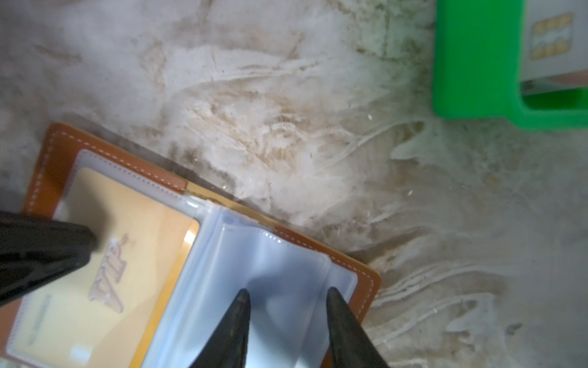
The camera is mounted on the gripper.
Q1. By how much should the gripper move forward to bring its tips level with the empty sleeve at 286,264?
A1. 0.006 m

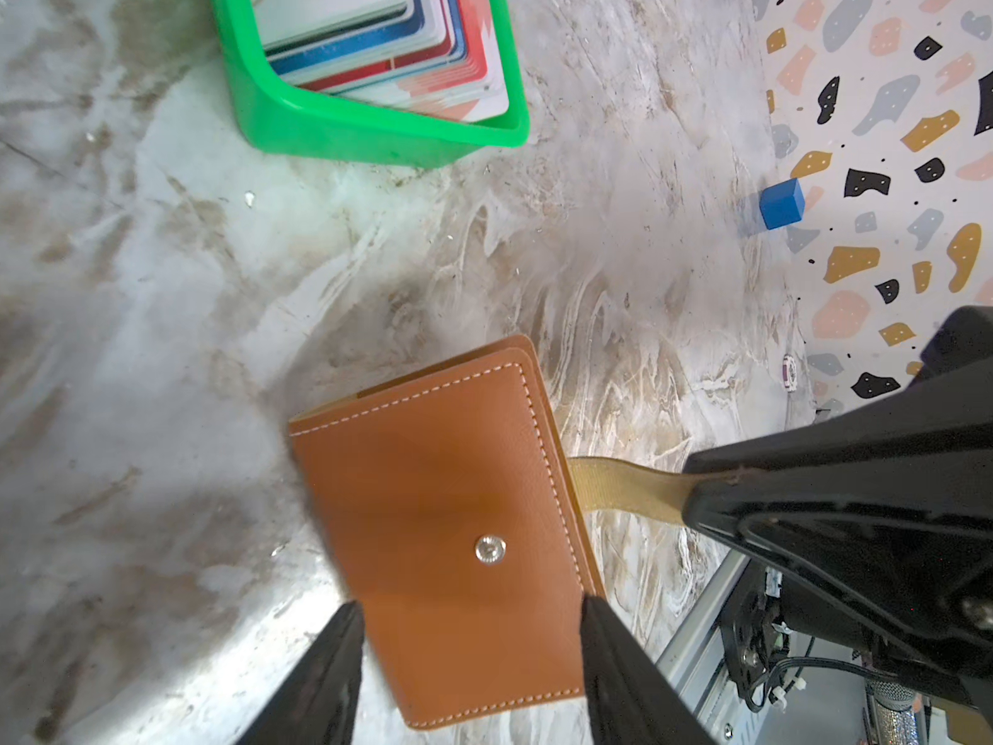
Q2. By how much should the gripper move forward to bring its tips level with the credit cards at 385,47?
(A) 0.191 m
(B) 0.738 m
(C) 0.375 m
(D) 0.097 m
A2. D

